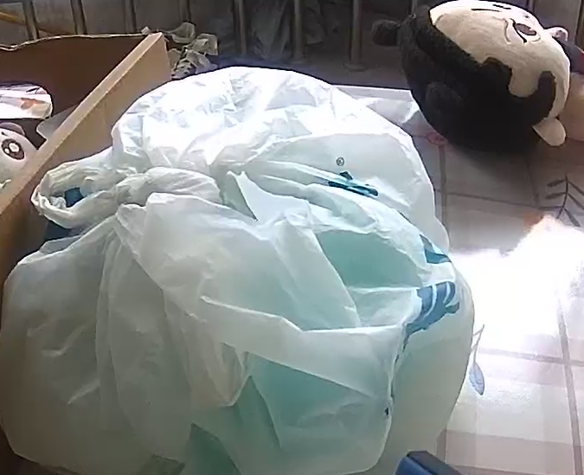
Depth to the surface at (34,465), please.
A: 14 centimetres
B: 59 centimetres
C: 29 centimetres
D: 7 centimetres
C
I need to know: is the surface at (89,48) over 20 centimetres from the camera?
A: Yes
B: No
A
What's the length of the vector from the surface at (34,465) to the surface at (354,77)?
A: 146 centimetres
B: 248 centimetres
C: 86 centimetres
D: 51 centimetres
A
